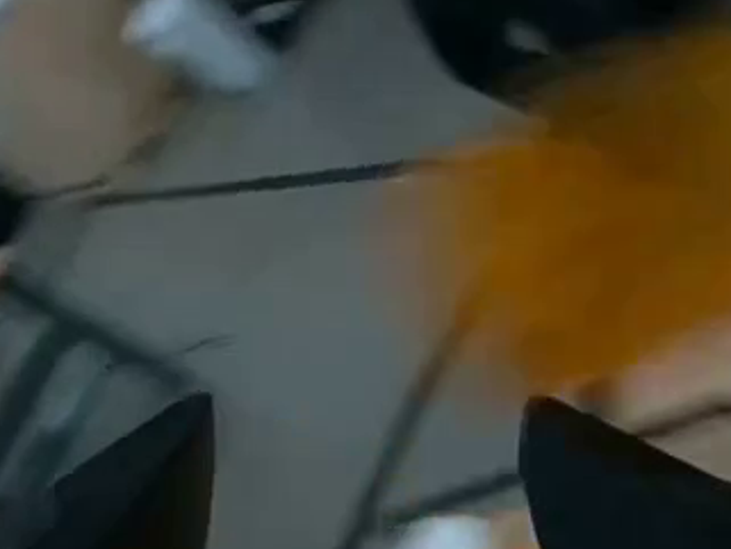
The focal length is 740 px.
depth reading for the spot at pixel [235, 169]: 3.6 m.
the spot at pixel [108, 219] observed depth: 4.6 m.
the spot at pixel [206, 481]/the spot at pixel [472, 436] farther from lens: The spot at pixel [472, 436].
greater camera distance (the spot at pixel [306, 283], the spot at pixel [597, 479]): The spot at pixel [306, 283].
